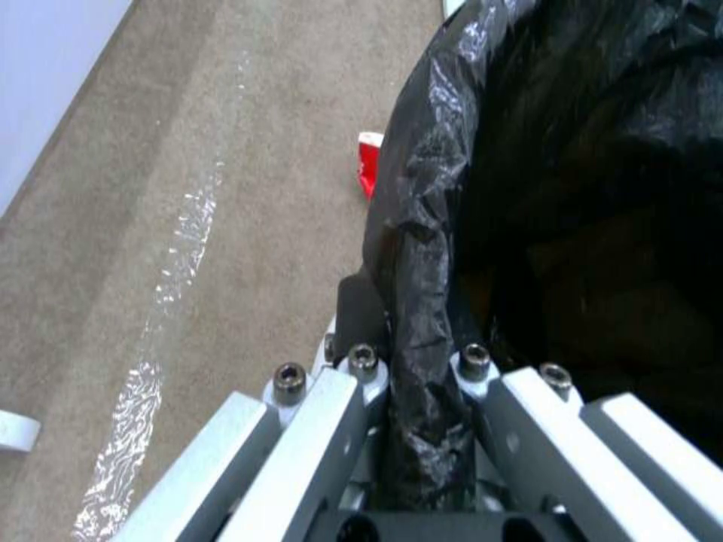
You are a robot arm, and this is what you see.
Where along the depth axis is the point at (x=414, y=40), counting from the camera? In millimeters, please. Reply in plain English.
The point at (x=414, y=40) lies at roughly 860 millimeters from the camera.

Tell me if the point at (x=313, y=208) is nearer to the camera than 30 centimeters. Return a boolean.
False

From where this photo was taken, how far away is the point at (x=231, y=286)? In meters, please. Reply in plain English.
Relative to the camera, the point at (x=231, y=286) sits at a depth of 0.541 meters.

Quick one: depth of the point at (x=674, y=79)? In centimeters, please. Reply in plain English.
The camera sees the point at (x=674, y=79) at a depth of 14.6 centimeters.

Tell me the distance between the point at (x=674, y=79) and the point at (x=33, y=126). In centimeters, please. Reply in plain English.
The real-world distance between the point at (x=674, y=79) and the point at (x=33, y=126) is approximately 70.0 centimeters.

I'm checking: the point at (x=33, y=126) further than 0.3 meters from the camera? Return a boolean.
True

